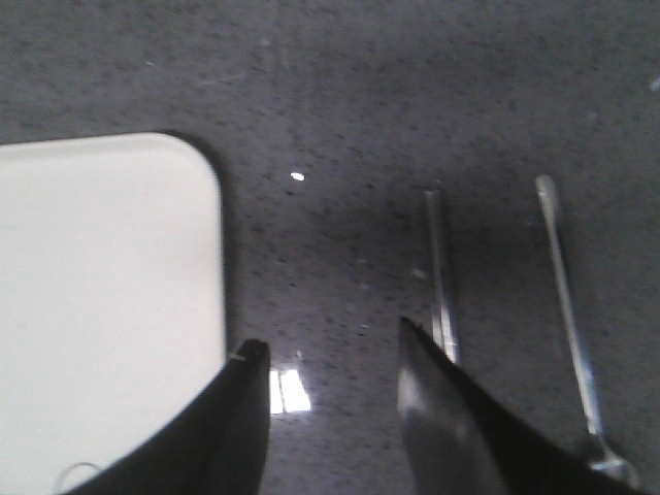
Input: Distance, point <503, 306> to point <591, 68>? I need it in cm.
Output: The distance is about 12.9 centimeters.
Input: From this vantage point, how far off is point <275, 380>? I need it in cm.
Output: It's about 25.1 centimeters away.
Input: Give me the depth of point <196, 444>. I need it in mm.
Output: Estimated at 73 millimeters.
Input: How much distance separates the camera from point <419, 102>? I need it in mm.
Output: 259 millimeters from the camera.
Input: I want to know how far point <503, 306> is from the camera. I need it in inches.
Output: About 10.0 inches from the camera.
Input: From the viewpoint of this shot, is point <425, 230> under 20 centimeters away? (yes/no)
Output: No
